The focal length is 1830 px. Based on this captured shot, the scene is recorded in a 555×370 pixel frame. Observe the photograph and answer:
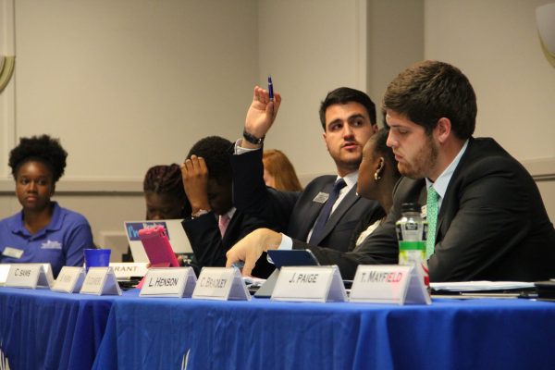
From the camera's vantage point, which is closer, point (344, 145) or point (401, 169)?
point (401, 169)

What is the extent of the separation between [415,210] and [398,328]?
58 centimetres

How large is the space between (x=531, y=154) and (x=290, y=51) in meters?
3.95

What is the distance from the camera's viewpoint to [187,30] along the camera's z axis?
40.1 feet

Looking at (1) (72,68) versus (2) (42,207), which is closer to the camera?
(2) (42,207)

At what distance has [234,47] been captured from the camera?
40.8ft

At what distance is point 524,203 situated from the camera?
4.08 meters

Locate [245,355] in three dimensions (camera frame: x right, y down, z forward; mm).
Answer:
(-53, 281, 3012)

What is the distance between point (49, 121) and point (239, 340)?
342 inches

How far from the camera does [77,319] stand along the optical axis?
3.79 metres

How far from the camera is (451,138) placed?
4.37 metres

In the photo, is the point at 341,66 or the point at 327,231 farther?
the point at 341,66

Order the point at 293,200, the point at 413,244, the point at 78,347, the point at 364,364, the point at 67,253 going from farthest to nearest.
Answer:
the point at 67,253, the point at 293,200, the point at 78,347, the point at 413,244, the point at 364,364

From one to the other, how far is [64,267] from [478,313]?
205 cm

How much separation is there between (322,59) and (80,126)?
6.77ft

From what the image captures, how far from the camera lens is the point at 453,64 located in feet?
28.3

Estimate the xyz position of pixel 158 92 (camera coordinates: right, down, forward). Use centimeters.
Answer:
(-79, -61, 1214)

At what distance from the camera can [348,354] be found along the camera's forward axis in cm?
262

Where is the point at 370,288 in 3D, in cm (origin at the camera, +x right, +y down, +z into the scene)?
(14, 16, 284)

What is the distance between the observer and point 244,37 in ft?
41.0

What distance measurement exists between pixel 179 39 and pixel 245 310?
30.5 ft

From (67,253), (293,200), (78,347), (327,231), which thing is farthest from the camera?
(67,253)

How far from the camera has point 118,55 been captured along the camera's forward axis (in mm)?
11988
